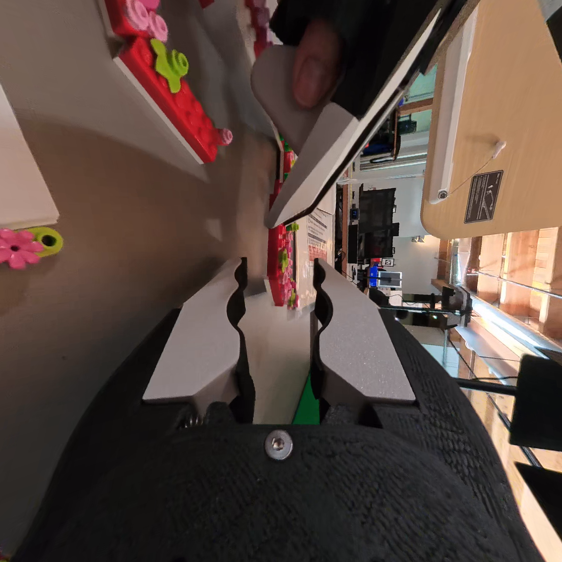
* **distance camera to the point at (169, 344):** 7.9 centimeters
* **camera depth of the point at (496, 484):** 4.7 centimeters
* **depth to the point at (314, 336):** 37.1 centimeters
* **camera range to the point at (507, 529):** 4.2 centimeters
* **estimated 3D distance, the point at (507, 529) to the point at (314, 336):** 33.2 centimeters
